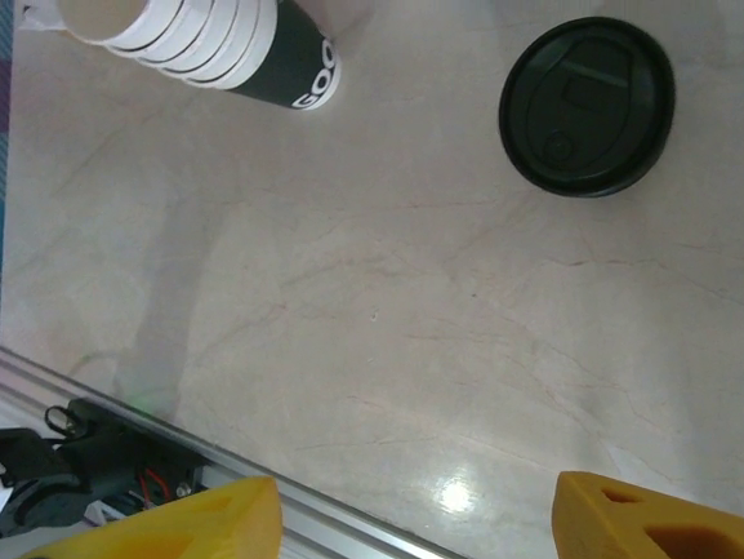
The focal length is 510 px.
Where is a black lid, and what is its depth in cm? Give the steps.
Position in the image: (588, 100)
Endpoints: (504, 93), (671, 121)
Size in pixels = √((671 - 504)² + (121 - 93)²) = 169 px
Physical size ≈ 8.6 cm
Depth = focal length · physical size / size in pixels = 510 · 8.6 / 169 = 26.0 cm
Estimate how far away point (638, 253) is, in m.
0.322
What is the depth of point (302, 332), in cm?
43.6
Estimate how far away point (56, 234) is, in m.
0.567
